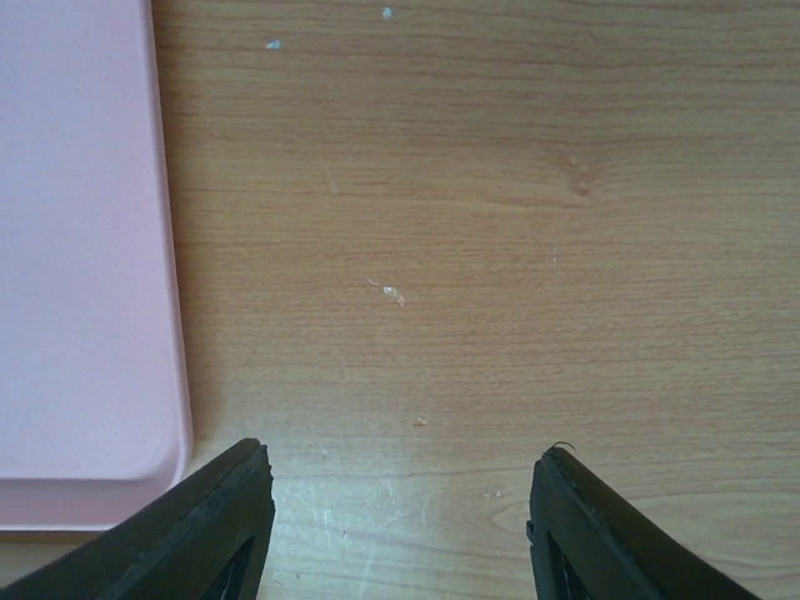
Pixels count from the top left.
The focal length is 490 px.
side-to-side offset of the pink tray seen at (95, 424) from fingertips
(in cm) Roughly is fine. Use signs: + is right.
-11
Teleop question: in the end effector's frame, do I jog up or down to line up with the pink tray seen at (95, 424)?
down
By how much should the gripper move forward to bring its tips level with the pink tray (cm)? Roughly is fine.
6
